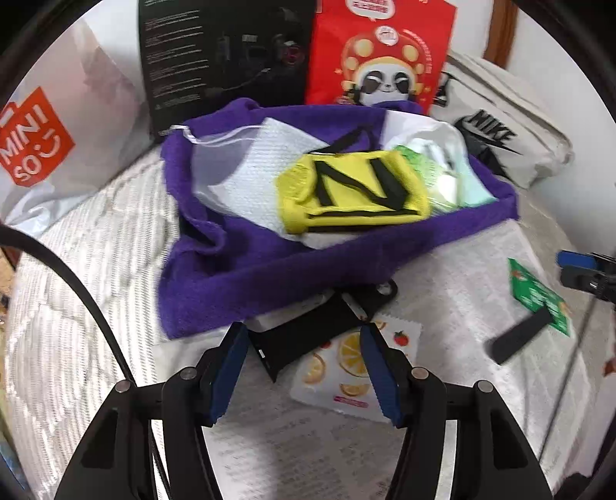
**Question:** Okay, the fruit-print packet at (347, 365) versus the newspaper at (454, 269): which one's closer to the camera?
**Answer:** the fruit-print packet

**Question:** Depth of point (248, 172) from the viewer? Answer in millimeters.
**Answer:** 170 mm, roughly.

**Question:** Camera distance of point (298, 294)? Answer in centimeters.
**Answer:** That's 12.4 cm.

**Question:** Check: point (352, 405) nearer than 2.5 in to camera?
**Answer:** No

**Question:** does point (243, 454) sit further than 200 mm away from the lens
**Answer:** No

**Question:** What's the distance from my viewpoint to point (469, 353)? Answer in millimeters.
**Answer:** Roughly 123 mm.

